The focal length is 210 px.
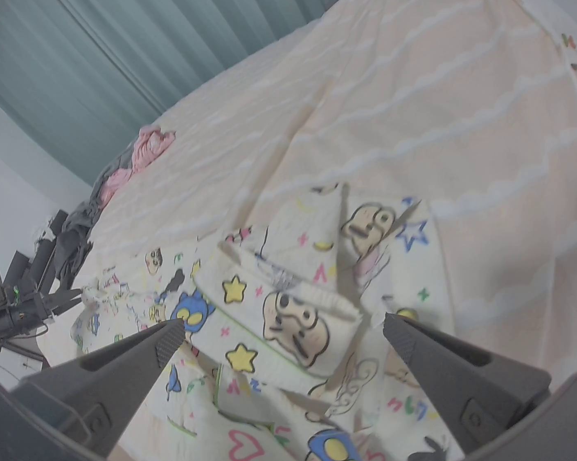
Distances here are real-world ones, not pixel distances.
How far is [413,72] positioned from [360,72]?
0.084m

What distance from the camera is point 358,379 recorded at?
0.117m

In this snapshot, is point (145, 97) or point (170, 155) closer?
point (170, 155)

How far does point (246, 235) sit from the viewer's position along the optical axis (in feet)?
0.716

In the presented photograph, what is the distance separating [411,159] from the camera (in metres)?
0.171

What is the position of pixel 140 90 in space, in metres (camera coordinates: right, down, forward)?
(-1.113, -1.047, 1.178)

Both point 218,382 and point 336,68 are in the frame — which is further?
point 336,68

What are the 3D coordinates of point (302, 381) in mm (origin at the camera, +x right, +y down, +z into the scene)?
(10, 96, 120)

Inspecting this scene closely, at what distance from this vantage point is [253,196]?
0.248 metres

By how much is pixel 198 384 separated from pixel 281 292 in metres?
0.097

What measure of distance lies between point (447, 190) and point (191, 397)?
25.2 cm

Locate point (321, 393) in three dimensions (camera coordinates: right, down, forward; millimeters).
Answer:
(22, 107, 120)

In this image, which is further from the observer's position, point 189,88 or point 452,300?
point 189,88

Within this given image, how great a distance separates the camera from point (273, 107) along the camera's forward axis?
0.359 metres

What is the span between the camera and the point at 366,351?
12.4 centimetres

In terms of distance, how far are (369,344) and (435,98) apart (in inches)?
9.51

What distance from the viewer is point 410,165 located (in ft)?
0.556

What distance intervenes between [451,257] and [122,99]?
2.073m

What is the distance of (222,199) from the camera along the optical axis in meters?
0.282

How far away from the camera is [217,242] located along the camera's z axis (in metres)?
0.221

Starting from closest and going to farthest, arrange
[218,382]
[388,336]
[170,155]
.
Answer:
1. [388,336]
2. [218,382]
3. [170,155]

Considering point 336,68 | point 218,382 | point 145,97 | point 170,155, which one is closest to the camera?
point 218,382

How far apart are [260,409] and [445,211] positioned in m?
0.192
